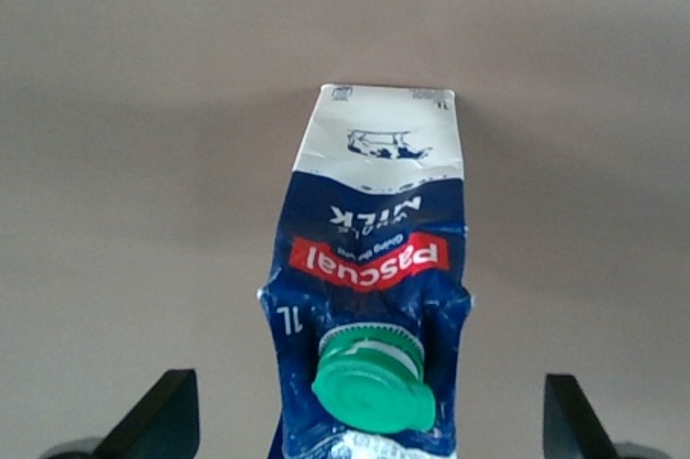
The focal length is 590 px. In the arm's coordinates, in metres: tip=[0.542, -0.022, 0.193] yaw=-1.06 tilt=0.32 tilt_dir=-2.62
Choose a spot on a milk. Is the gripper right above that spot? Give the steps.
Milk: at (368, 294)
Where the gripper would land: (376, 388)
Gap right in the image ≈ -0.003 m
Gap up in the image ≈ 0.017 m
Image right, in the arm's axes = (cos(yaw), sin(yaw)) = (cos(-1.06), sin(-1.06)) = (0.489, -0.872)
Image up, in the arm's axes = (-sin(yaw), cos(yaw)) = (0.872, 0.489)
Move = gap right × image right + gap up × image up = -0.003 × (0.489, -0.872) + 0.017 × (0.872, 0.489) = (0.013, 0.011) m
New position = tip + move = (0.542, -0.022) + (0.013, 0.011) = (0.555, -0.011) m
Distance to move = √(0.013² + 0.011²) = 0.017 m
Lined up (within 0.02 m)? 0.017 < 0.02, so yes
